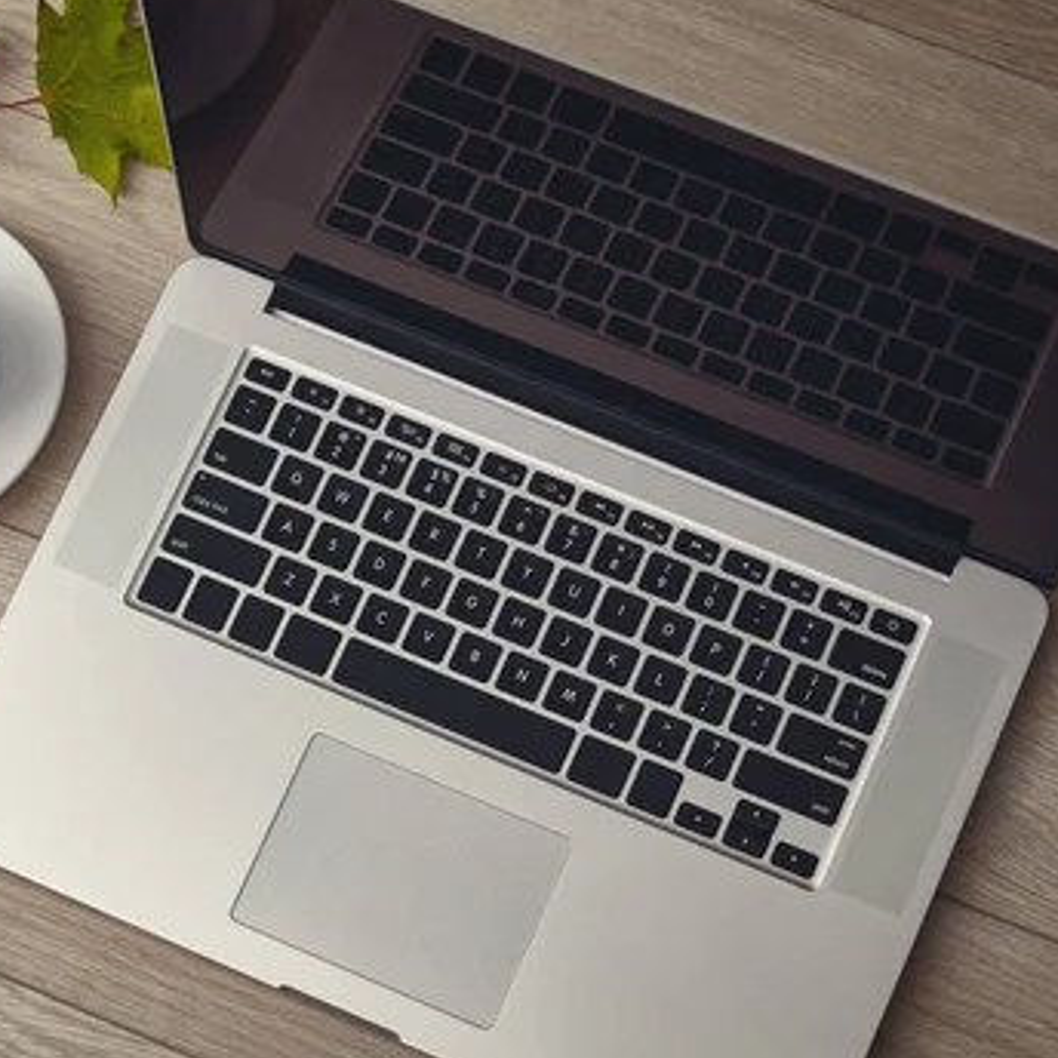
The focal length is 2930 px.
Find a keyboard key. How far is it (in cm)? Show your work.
Pixel: (453, 705)
Endpoints: (342, 659), (567, 751)
Size in pixels = √((567 − 342)² + (751 − 659)²) = 243 px
True size ≈ 9.0 cm
Depth = focal length × true size / size in pixels = 2930 × 9.0 / 243 = 108.5 cm
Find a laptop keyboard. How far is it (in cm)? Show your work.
Pixel: (533, 616)
Endpoints: (189, 481), (865, 751)
Size in pixels = √((865 − 189)² + (751 − 481)²) = 728 px
True size ≈ 27.1 cm
Depth = focal length × true size / size in pixels = 2930 × 27.1 / 728 = 109.1 cm
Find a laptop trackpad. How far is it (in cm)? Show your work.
Pixel: (401, 881)
Endpoints: (272, 828), (533, 933)
Size in pixels = √((533 − 272)² + (933 − 828)²) = 281 px
True size ≈ 10.4 cm
Depth = focal length × true size / size in pixels = 2930 × 10.4 / 281 = 108.4 cm
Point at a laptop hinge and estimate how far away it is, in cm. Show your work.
Pixel: (619, 416)
Endpoints: (281, 275), (964, 552)
Size in pixels = √((964 − 281)² + (552 − 275)²) = 737 px
True size ≈ 27.3 cm
Depth = focal length × true size / size in pixels = 2930 × 27.3 / 737 = 108.5 cm
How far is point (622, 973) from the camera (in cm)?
107.2
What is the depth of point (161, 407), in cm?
112.3
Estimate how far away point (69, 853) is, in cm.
109.6
